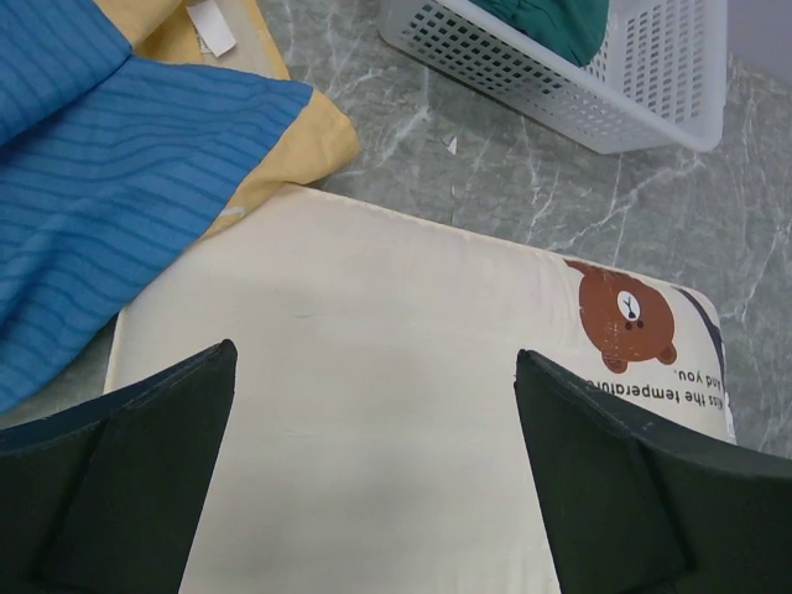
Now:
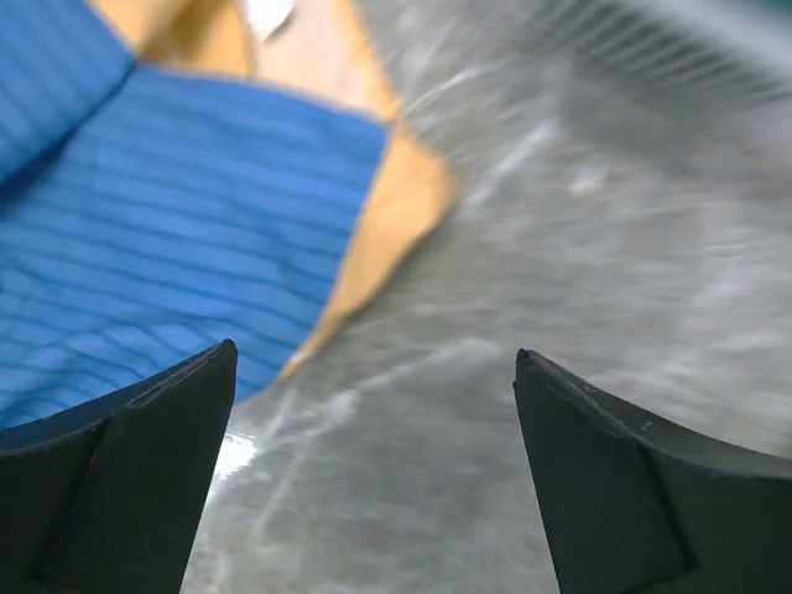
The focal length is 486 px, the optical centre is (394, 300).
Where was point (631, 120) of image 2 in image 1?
[476, 108]
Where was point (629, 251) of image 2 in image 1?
[486, 190]
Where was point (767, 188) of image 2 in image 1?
[560, 152]
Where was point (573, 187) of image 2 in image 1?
[448, 148]
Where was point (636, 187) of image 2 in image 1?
[485, 149]
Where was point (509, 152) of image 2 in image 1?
[404, 125]
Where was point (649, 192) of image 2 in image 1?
[493, 153]
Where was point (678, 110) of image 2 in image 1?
[503, 102]
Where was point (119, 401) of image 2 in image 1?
on the gripper
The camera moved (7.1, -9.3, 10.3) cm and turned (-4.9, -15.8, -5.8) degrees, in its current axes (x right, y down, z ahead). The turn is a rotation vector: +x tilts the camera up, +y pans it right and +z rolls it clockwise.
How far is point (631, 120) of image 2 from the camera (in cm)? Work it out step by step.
Same point in image 1: (476, 108)
Lens distortion: small
Without the rotation = (476, 108) rotated by (4.9, 15.8, 5.8) degrees = (656, 54)
Shift in y = 54 - 120 = -66 px
Pixels from centre = 54 - 300 = -246 px
Depth = (focal length · move down - pixels from centre · move ahead) / shift = (486 · (-9.3) - (-246) · 10.3) / (-66) = (-4519.8 - (-2533.8)) / (-66) = -1986 / (-66) = 30.1 cm
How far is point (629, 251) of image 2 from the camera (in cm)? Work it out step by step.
Same point in image 1: (486, 190)
Lens distortion: small
Without the rotation = (486, 190) rotated by (4.9, 15.8, 5.8) degrees = (656, 150)
Shift in y = 150 - 251 = -101 px
Pixels from centre = 150 - 300 = -150 px
Depth = (focal length · move down - pixels from centre · move ahead) / shift = (486 · (-9.3) - (-150) · 10.3) / (-101) = (-4519.8 - (-1545)) / (-101) = -2974.8 / (-101) = 29.5 cm
